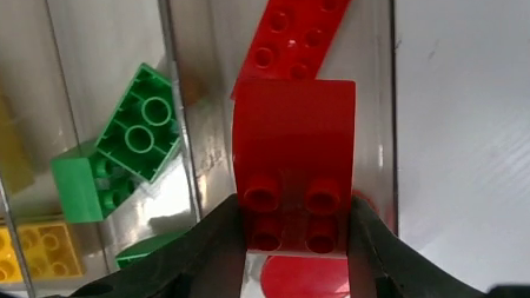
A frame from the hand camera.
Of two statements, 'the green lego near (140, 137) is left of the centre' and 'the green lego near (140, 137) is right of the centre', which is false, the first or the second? the second
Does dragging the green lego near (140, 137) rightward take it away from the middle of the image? no
